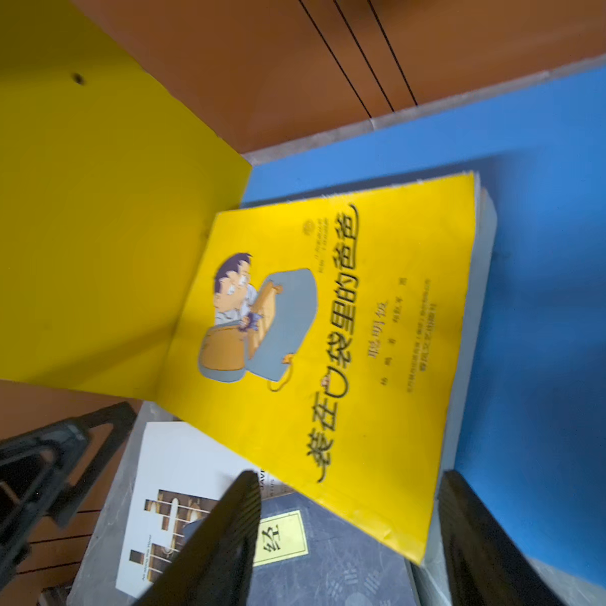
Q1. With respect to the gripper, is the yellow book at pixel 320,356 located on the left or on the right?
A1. Left, that's it.

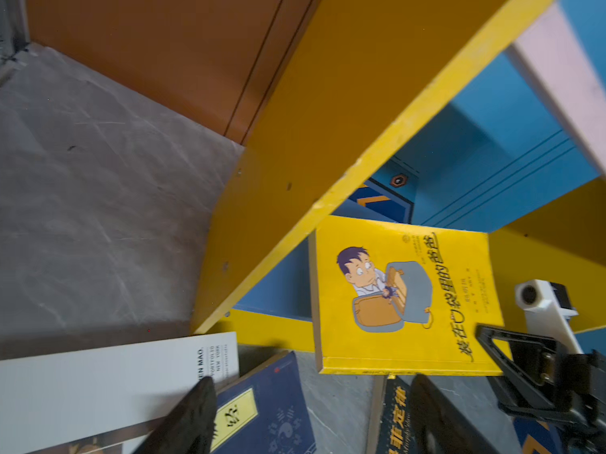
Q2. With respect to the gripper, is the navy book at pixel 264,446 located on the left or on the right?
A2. Left, that's it.

